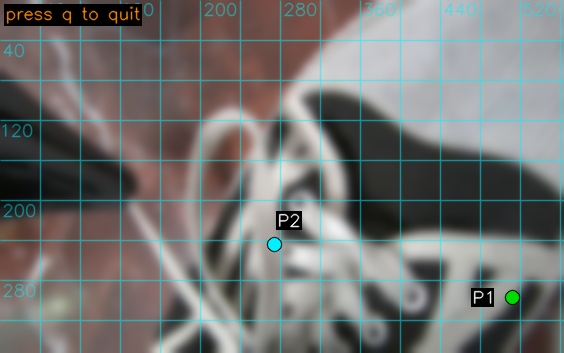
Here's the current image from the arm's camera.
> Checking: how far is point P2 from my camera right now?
3.8 inches
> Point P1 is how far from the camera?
2.7 inches
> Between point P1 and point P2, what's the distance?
2.4 inches
